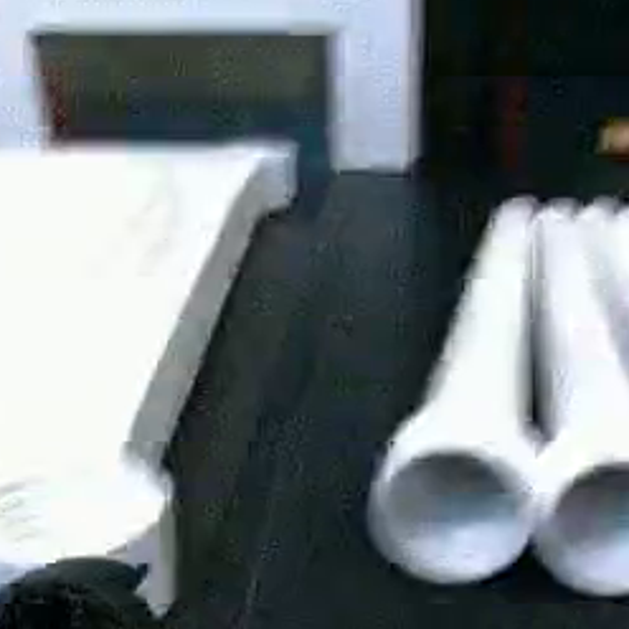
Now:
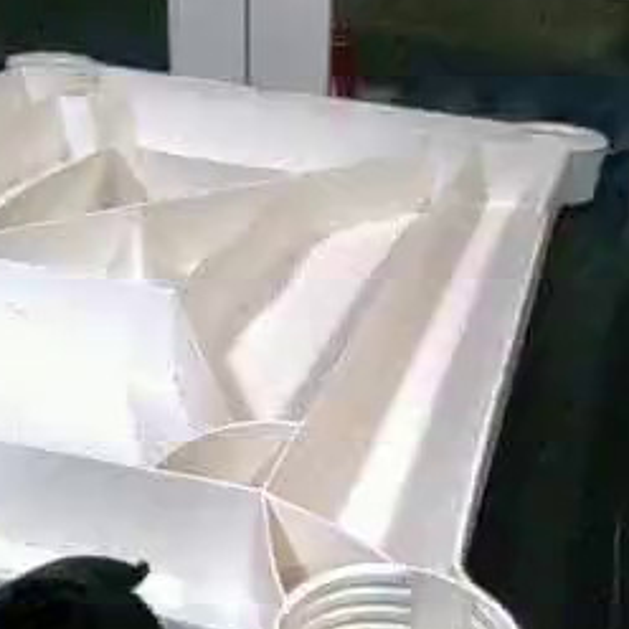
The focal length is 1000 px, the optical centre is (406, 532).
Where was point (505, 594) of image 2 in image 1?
[189, 489]
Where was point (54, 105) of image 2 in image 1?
out of view
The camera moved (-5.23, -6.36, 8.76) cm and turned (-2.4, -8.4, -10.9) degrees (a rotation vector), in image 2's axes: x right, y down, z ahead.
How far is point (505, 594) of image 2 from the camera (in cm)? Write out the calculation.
Same point in image 1: (189, 489)
Lens distortion: small
Without the rotation = (189, 489) rotated by (2.4, 8.4, 10.9) degrees = (353, 423)
Shift in y = 423 - 594 = -171 px
Pixels from centre = 423 - 532 = -109 px
Depth = (focal length × move down - pixels from centre × move ahead) / shift = (1000 × (-6.36) - (-109) × 8.76) / (-171) = (-6360 - (-954.84)) / (-171) = -5405.16 / (-171) = 31.6 cm
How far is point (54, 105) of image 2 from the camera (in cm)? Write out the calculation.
Same point in image 1: out of view, so can't triangulate
Estimated depth ≈ 64.4 cm
